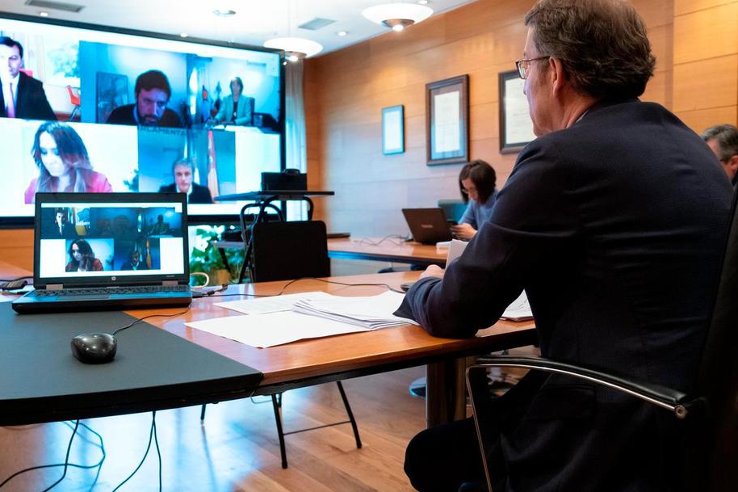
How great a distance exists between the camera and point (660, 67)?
4.71m

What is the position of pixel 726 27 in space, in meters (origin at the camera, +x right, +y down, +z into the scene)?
(2.26, -1.38, 4.18)

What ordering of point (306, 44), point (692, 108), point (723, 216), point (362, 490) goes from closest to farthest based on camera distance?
point (723, 216)
point (362, 490)
point (692, 108)
point (306, 44)

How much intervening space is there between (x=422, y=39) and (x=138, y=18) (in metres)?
2.87

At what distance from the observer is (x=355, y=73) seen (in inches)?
308

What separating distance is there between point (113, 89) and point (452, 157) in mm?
3227

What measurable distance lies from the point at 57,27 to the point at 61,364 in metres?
3.95

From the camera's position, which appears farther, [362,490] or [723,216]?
[362,490]

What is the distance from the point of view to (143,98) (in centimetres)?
471

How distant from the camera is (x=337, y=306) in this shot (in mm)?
1569

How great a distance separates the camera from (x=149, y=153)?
15.8 feet

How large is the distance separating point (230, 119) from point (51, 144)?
1249 mm

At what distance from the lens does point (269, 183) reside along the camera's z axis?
156 inches

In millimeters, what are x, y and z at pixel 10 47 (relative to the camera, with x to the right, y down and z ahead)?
(-2266, -1257, 4185)

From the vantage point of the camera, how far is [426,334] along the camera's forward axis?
1.27 metres

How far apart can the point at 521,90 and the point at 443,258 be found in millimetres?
3079

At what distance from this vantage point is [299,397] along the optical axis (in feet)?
11.2

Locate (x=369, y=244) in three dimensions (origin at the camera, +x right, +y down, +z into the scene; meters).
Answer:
(0.00, -0.01, 4.21)

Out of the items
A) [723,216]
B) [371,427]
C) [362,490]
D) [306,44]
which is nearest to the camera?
[723,216]

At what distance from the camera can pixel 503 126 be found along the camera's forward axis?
590 centimetres

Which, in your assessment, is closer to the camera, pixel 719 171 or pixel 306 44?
pixel 719 171

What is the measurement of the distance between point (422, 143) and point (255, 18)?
2107mm

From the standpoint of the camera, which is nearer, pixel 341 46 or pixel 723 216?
pixel 723 216
